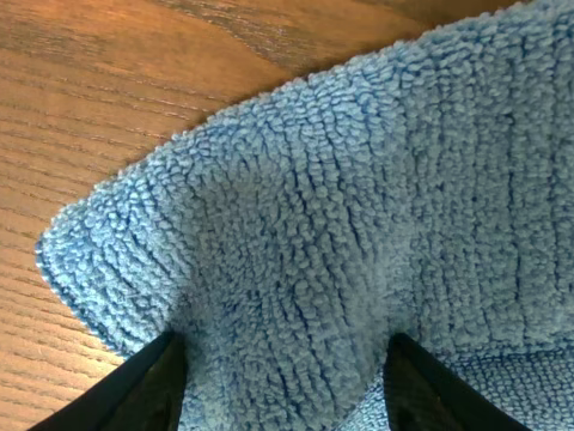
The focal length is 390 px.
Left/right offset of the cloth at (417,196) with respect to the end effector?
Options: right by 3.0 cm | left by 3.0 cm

right by 3.0 cm

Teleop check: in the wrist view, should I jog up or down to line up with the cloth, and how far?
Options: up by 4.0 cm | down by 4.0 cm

up by 4.0 cm

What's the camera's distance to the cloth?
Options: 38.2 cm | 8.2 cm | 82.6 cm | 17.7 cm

8.2 cm

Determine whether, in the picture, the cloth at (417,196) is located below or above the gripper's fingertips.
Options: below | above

above

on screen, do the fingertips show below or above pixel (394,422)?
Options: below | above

above

